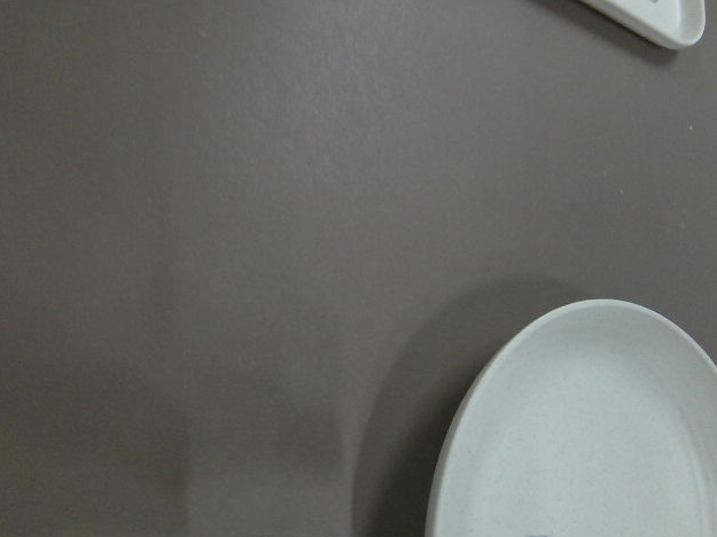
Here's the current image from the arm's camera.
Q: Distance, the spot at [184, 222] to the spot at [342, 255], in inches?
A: About 2.3 in, straight-line.
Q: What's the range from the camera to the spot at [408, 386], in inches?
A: It's about 8.3 in away.
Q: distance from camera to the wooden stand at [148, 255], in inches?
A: I can't see the wooden stand here.
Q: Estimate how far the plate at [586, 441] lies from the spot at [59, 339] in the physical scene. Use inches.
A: Around 8.6 in, point to point.
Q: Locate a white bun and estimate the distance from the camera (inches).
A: I don't see the white bun anywhere in the frame.
